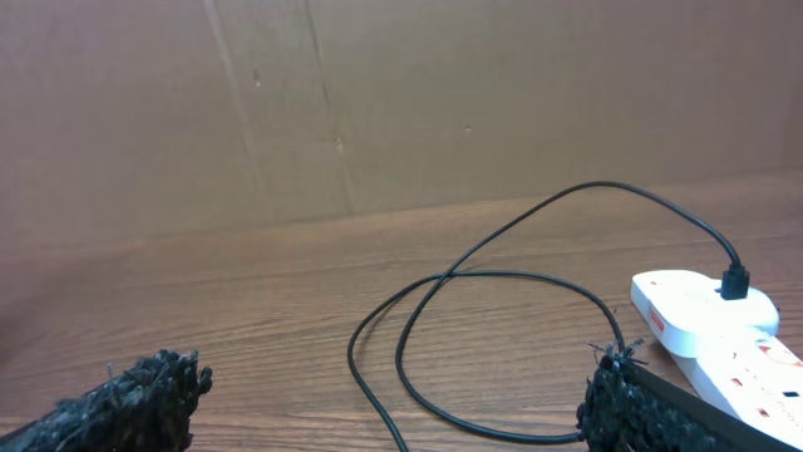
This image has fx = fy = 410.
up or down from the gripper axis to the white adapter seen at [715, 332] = down
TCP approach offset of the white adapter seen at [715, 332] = 13.9 centimetres
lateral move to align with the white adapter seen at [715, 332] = right: 20.5 centimetres
